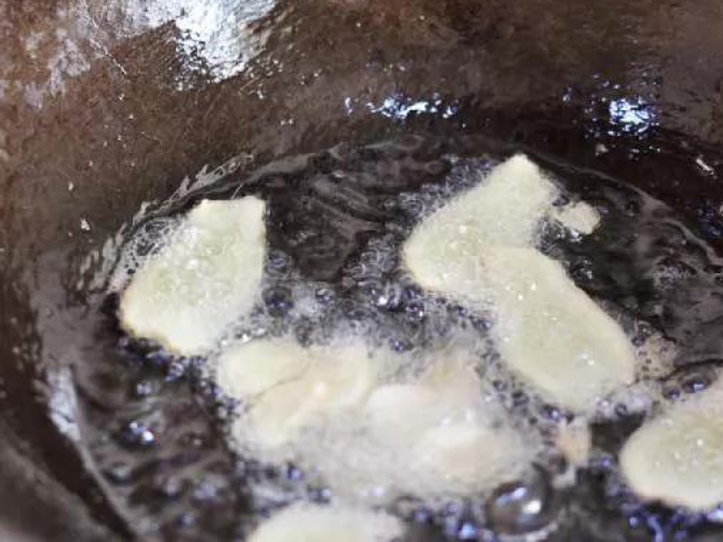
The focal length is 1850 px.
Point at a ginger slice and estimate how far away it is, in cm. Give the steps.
Pixel: (556, 332)
Edges: (492, 252), (606, 395)
Size in pixels = √((606 - 492)² + (395 - 252)²) = 183 px
Real size ≈ 4.4 cm
Distance from the camera = focal length × real size / size in pixels = 1850 × 4.4 / 183 = 44.5 cm
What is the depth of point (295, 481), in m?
0.416
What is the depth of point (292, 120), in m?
0.495
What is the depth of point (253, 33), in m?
0.487
